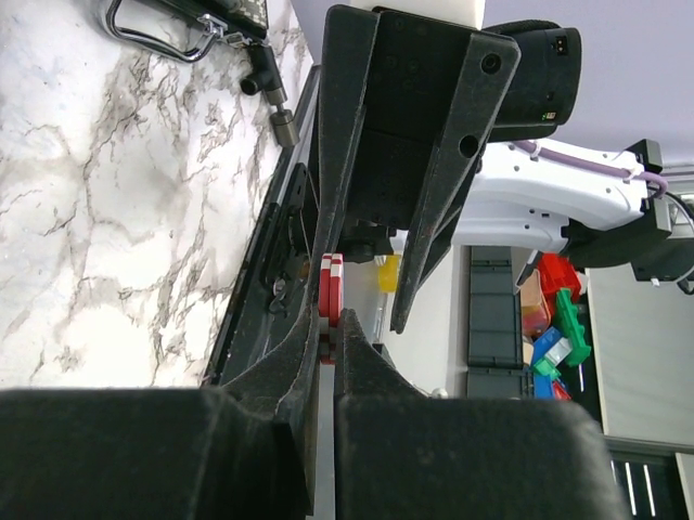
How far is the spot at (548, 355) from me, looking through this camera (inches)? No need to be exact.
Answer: about 95 in
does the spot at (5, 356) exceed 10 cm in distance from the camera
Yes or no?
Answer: yes
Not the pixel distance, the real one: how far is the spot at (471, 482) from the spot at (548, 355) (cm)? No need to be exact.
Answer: about 268 cm
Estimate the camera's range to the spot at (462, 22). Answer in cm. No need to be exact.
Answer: about 17 cm
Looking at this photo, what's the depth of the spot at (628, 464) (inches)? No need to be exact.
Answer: about 87 in
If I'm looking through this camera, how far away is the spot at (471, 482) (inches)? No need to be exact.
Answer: about 1 in
